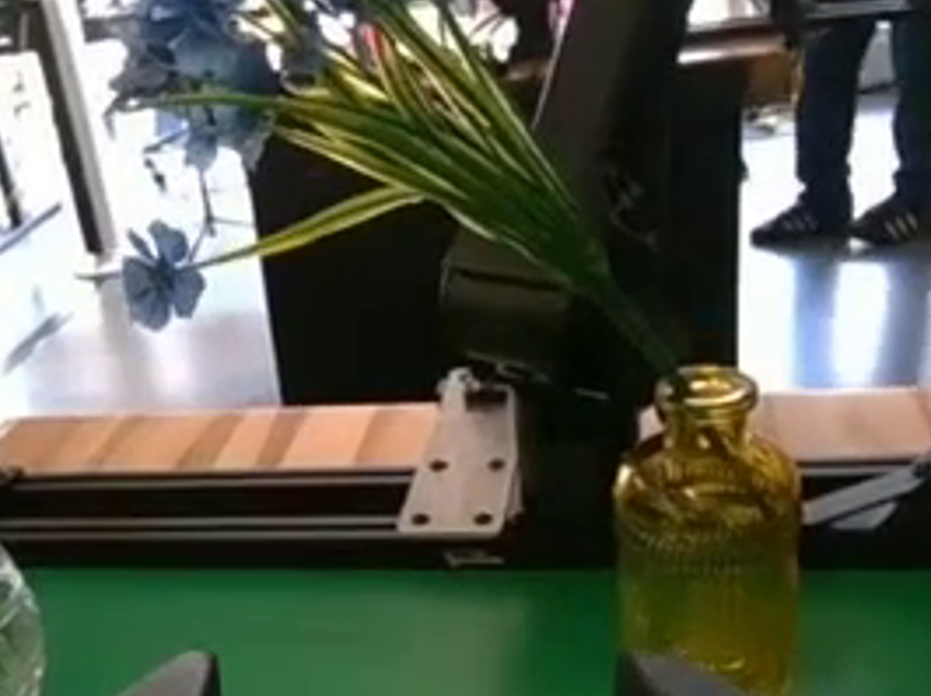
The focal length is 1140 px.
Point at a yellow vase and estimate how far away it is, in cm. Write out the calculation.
Pixel: (708, 480)
Edge pixels: (616, 529), (795, 534)
Size in the image = √((795 - 616)² + (534 - 529)²) = 179 px
True size ≈ 5.9 cm
Depth = focal length · true size / size in the image = 1140 · 5.9 / 179 = 37.6 cm
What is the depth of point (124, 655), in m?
0.519
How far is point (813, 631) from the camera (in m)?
0.459
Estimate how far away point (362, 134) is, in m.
0.408
